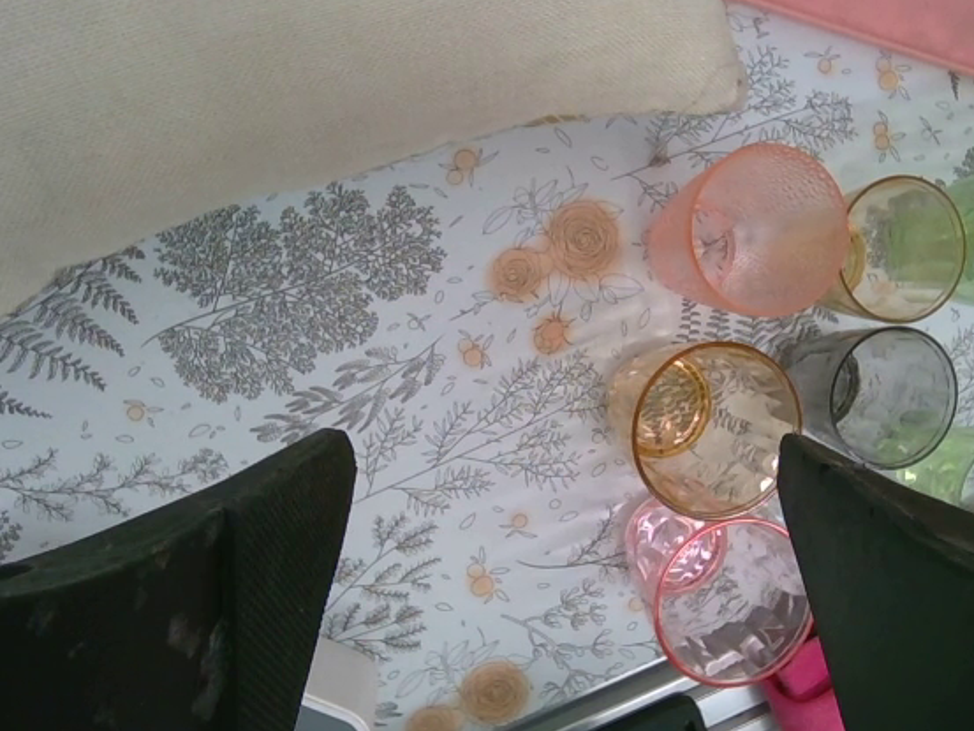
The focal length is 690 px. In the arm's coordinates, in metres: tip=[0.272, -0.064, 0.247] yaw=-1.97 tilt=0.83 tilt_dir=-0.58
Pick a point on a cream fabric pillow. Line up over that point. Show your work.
Cream fabric pillow: at (189, 74)
Going straight down, the gripper lands at: (487, 370)
Gap right in the picture ≈ -0.109 m
Gap up in the picture ≈ 0.111 m
Picture right, in the arm's axes = (cos(yaw), sin(yaw)) = (cos(-1.97), sin(-1.97)) = (-0.389, -0.921)
Picture up, in the arm's axes = (-sin(yaw), cos(yaw)) = (0.921, -0.389)
Move = gap right × picture right + gap up × picture up = -0.109 × (-0.389, -0.921) + 0.111 × (0.921, -0.389) = (0.145, 0.057) m
Target = tip + move = (0.272, -0.064) + (0.145, 0.057) = (0.417, -0.007) m
Distance to move = √(0.145² + 0.057²) = 0.156 m
Lined up before moving (within 0.02 m)? 0.156 ≥ 0.02, so no
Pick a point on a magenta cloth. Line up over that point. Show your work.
Magenta cloth: at (800, 693)
Going straight down, the gripper lands at: (487, 370)
Gap right in the picture ≈ 0.179 m
Gap up in the picture ≈ -0.191 m
Picture right, in the arm's axes = (cos(yaw), sin(yaw)) = (cos(-1.97), sin(-1.97)) = (-0.389, -0.921)
Picture up, in the arm's axes = (-sin(yaw), cos(yaw)) = (0.921, -0.389)
Move = gap right × picture right + gap up × picture up = 0.179 × (-0.389, -0.921) + (-0.191) × (0.921, -0.389) = (-0.246, -0.091) m
Target = tip + move = (0.272, -0.064) + (-0.246, -0.091) = (0.026, -0.155) m
Distance to move = √((-0.246)² + (-0.091)²) = 0.262 m
Lined up before moving (within 0.02 m)? 0.262 ≥ 0.02, so no
